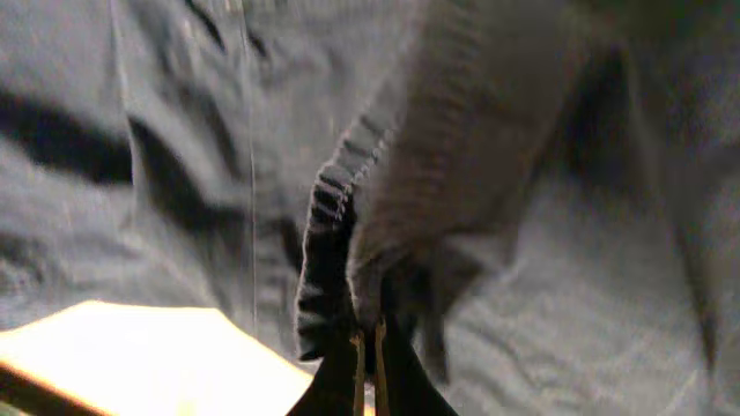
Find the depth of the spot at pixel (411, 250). around 6.5 inches
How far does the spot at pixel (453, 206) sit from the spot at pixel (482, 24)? around 2.8 inches
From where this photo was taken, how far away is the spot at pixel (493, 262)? around 6.7 inches
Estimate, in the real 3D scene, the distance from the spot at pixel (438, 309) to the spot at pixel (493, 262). around 1.3 inches
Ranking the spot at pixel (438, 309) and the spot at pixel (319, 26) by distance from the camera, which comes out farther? the spot at pixel (438, 309)
